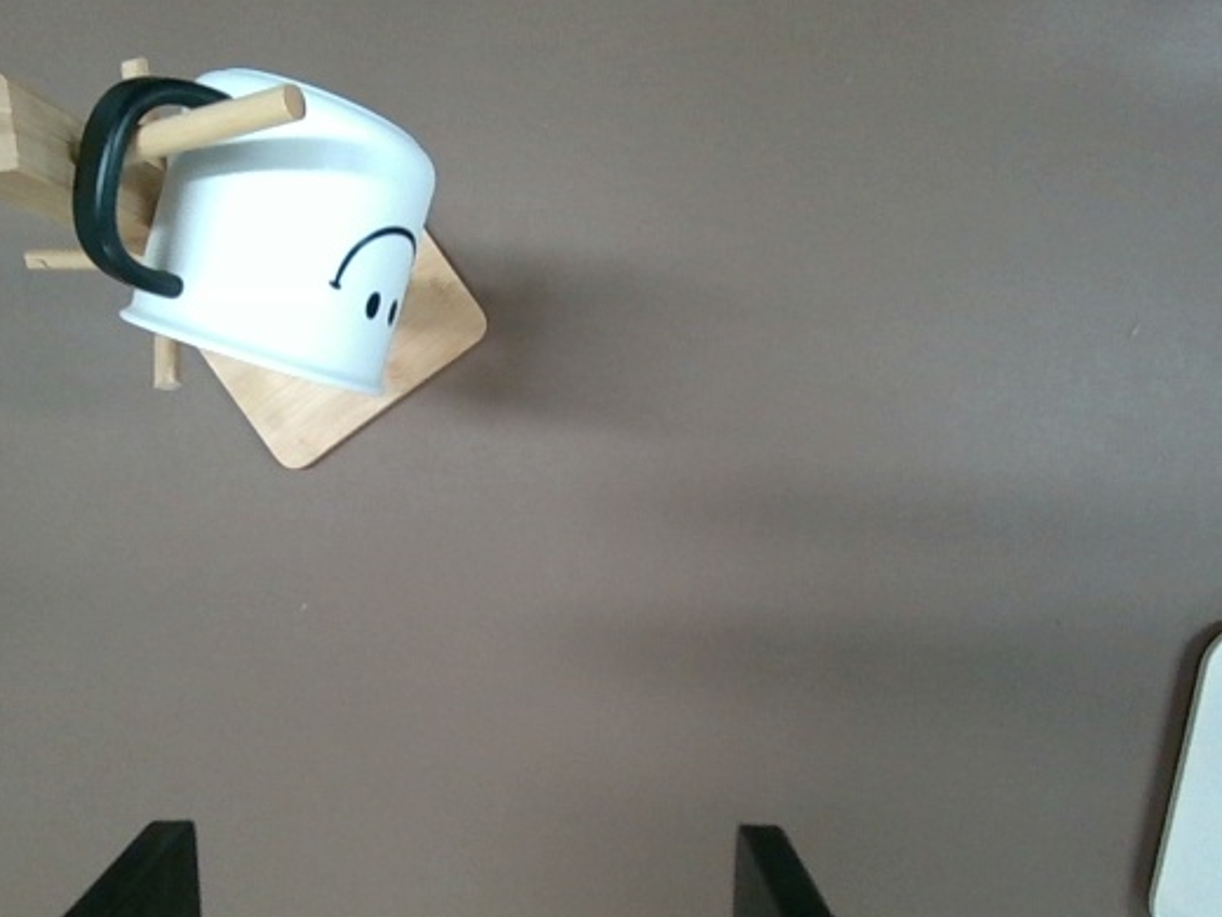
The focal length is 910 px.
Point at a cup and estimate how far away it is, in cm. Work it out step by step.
Location: (285, 226)
Opposite edges: (76, 172), (413, 258)
Size in pixels = √((413 - 76)² + (258 - 172)²) = 348 px
True size ≈ 10.5 cm
Distance from the camera = focal length × true size / size in pixels = 910 × 10.5 / 348 = 27.5 cm
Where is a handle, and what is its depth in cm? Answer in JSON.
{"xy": [132, 97], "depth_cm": 25.8}
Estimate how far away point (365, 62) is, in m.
0.560
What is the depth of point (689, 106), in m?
0.551
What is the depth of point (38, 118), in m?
0.254
